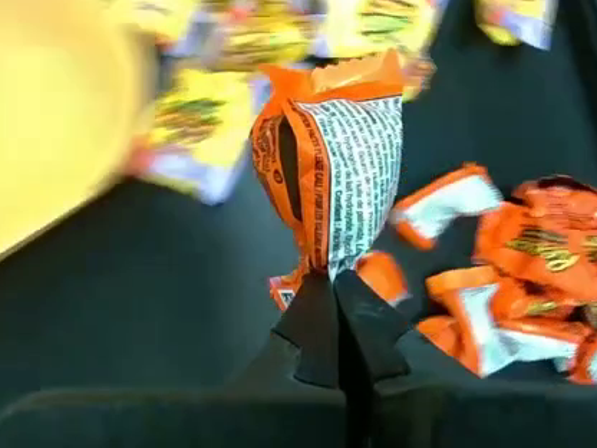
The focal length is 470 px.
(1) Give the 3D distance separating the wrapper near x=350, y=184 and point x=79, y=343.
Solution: Approx. 23.8cm
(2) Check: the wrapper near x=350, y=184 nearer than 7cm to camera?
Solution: No
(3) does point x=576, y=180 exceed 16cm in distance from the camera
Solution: Yes
